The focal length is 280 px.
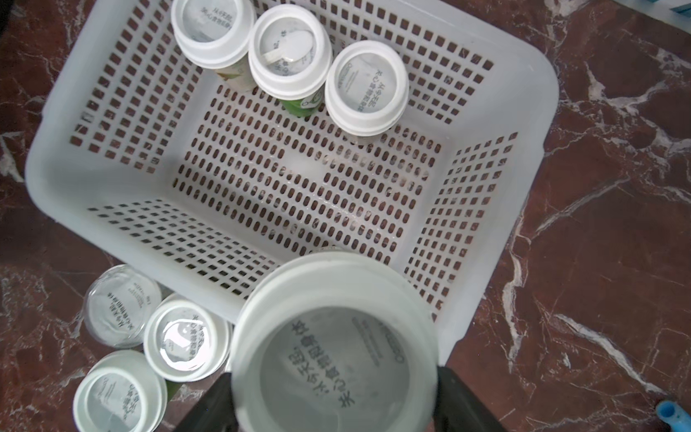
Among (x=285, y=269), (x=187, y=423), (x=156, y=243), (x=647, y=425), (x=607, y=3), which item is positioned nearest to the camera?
(x=187, y=423)

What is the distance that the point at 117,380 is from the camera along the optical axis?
0.237 meters

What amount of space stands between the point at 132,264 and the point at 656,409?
50.7 cm

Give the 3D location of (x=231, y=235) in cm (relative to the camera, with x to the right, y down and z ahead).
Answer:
(-12.3, 1.9, 29.7)

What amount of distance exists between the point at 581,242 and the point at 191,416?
0.376 m

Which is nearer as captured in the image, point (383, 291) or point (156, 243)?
point (383, 291)

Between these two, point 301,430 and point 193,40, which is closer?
point 301,430

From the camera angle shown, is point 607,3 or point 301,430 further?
point 607,3

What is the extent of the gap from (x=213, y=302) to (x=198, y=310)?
4.1 cm

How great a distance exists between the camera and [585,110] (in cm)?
31.5

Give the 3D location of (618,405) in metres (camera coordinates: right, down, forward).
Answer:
(0.282, 0.184, 0.293)

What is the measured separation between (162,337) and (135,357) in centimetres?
3.0

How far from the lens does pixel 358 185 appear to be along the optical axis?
305 millimetres

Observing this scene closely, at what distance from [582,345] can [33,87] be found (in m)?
0.681

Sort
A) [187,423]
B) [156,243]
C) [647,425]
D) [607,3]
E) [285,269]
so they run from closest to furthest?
[187,423] < [285,269] < [156,243] < [647,425] < [607,3]

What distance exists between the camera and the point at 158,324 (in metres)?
0.230

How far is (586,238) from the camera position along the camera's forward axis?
305mm

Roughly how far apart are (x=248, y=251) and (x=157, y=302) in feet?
0.293

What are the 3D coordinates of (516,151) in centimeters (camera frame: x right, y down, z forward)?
(12.5, -4.4, 21.0)

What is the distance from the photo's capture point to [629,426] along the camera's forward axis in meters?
0.291

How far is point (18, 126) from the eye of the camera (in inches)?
12.73

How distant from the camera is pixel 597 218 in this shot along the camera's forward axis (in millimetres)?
306

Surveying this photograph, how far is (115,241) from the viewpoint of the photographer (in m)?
0.206
